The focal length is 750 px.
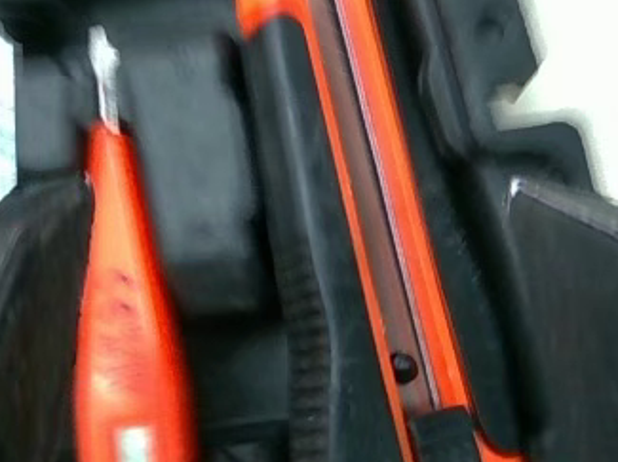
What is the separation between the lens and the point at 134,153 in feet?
0.428

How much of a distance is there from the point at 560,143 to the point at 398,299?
0.117 feet

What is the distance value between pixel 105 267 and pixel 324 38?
54mm

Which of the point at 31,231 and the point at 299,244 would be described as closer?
the point at 31,231

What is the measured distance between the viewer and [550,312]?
3.69 inches

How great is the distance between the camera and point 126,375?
12.2cm

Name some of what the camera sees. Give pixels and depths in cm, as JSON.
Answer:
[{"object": "utility knife", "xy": [343, 284], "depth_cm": 11.1}, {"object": "orange tester pen", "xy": [124, 398], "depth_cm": 12.1}]

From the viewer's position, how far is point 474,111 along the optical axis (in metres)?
0.120

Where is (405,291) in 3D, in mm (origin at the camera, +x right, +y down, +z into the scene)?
(15, 9, 122)

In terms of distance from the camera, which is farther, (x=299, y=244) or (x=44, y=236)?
(x=299, y=244)

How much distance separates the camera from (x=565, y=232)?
0.287ft

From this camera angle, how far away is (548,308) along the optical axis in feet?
0.309

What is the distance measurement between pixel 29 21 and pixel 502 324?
0.105m

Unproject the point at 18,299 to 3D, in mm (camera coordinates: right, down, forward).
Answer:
(-27, 6, 68)

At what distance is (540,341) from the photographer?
0.098 meters

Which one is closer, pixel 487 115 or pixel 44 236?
pixel 44 236

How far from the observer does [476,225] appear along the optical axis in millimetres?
125

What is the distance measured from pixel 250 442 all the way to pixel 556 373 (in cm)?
5.3
